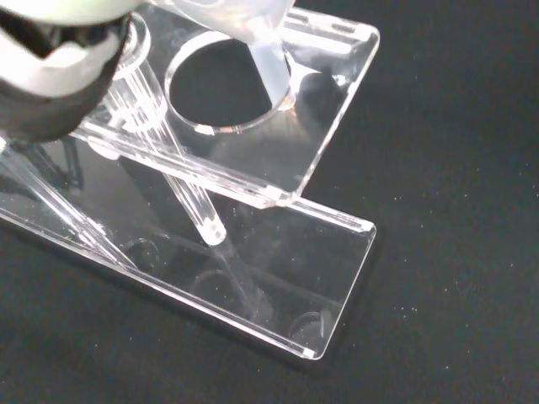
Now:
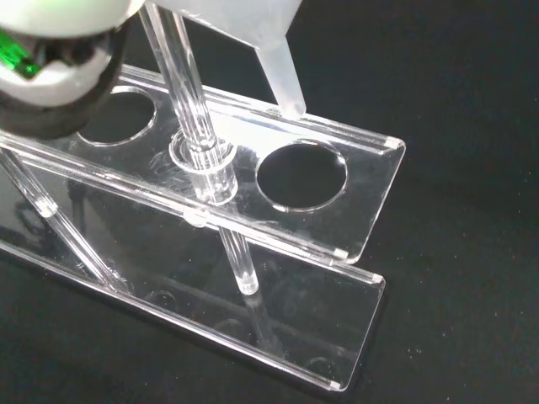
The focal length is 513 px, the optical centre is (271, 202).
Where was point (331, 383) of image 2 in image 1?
[304, 350]
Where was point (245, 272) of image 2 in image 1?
[207, 218]
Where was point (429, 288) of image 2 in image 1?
[431, 235]
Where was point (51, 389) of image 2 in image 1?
out of view
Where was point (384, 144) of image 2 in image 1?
[351, 35]
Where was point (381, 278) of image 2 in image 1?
[371, 225]
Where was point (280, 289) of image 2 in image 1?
[252, 238]
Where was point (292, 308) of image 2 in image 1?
[265, 261]
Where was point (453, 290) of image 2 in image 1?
[460, 237]
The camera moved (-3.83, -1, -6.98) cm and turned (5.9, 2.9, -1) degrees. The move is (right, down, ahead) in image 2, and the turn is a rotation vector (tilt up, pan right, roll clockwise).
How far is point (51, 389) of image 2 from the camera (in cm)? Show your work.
In image 1: out of view, so can't triangulate
Depth by eye ≈ 38.6 cm
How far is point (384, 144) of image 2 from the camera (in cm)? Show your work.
In image 1: (351, 35)
Lens distortion: small
Without the rotation = (351, 35) rotated by (-5.9, -2.9, 1) degrees = (325, 94)
Disparity in x = 325 − 384 = -59 px
Pixels from centre = 325 − 271 = 54 px
Depth = (focal length × move right − pixels from centre × move ahead) ÷ disparity = (513 × (-3.83) − 54 × (-6.98)) ÷ (-59) = (-1964.79 − (-376.92)) ÷ (-59) = -1587.87 ÷ (-59) = 26.9 cm
